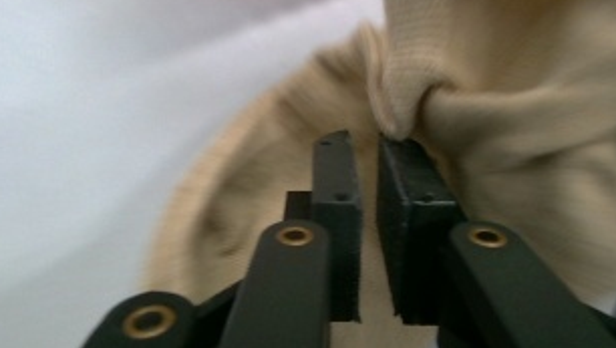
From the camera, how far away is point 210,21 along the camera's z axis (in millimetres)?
158

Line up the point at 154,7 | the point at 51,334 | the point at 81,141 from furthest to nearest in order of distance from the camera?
the point at 154,7
the point at 81,141
the point at 51,334

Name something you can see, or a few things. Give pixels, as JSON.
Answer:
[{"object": "sock", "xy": [520, 91]}]

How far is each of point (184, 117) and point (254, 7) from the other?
0.061 meters

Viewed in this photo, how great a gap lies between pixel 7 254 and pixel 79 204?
0.019 metres

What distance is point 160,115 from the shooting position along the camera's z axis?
134 mm

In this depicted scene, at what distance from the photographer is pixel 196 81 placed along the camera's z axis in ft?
0.471

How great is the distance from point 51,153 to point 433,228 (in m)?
0.101

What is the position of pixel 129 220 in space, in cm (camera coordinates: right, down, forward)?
(-4.7, 1.2, 11.6)

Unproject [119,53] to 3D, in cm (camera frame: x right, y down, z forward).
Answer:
(-6.0, -3.9, 14.0)

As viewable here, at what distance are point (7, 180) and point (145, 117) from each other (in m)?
0.039

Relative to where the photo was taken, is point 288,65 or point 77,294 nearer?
point 77,294

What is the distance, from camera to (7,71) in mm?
125

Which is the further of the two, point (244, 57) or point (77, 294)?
point (244, 57)

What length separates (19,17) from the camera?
0.135 metres

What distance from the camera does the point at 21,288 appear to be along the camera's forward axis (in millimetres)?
101

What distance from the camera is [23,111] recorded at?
0.396 feet

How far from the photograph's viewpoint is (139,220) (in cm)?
11.7
